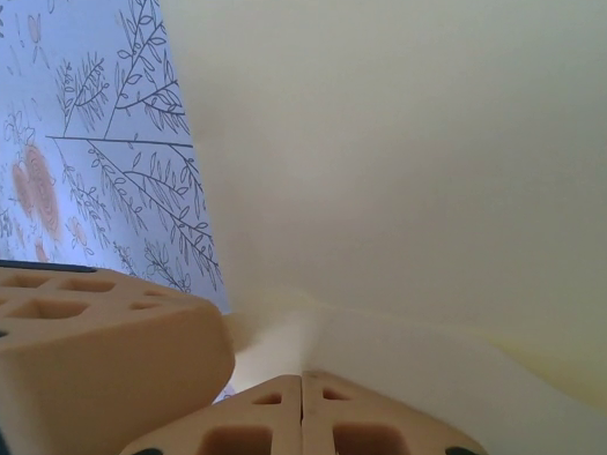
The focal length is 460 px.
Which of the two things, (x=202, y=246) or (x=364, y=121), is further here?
(x=202, y=246)

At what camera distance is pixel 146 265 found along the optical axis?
142mm

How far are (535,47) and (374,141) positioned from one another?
24mm

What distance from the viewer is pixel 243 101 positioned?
8.6 centimetres

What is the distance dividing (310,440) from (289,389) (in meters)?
0.018

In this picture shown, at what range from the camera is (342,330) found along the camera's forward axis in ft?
0.267

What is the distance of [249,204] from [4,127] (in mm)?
210

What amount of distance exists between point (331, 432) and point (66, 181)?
157 millimetres

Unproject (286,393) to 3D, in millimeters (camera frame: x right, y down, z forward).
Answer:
(-3, 30, 81)

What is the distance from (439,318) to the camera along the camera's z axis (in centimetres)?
6.6

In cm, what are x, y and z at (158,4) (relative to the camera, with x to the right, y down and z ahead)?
(-3.1, -4.9, 9.8)

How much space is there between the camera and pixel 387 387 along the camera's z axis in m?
0.077

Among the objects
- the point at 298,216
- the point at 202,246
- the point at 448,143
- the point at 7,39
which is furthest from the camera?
the point at 7,39

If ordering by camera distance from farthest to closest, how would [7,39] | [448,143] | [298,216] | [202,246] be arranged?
[7,39] > [202,246] > [298,216] > [448,143]

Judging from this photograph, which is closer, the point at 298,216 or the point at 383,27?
the point at 383,27

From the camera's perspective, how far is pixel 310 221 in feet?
0.264

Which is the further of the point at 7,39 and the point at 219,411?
the point at 7,39

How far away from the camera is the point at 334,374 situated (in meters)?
0.087

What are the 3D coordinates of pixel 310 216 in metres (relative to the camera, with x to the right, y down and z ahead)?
(0.001, -0.002, 0.080)

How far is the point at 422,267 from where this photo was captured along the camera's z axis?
6.5 centimetres

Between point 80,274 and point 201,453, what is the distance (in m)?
0.053

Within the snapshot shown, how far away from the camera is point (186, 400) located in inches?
3.06

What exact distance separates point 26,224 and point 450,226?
26.5 centimetres
